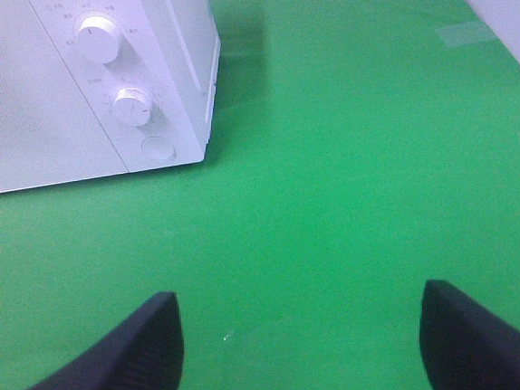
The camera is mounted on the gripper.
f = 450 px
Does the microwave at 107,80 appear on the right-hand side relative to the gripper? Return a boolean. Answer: false
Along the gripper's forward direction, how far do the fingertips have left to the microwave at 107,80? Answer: 35.4 centimetres along the approach axis.
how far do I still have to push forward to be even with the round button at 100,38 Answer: That'd be 32.0 centimetres.
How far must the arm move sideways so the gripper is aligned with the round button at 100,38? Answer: For the round button at 100,38: 15.7 centimetres left.
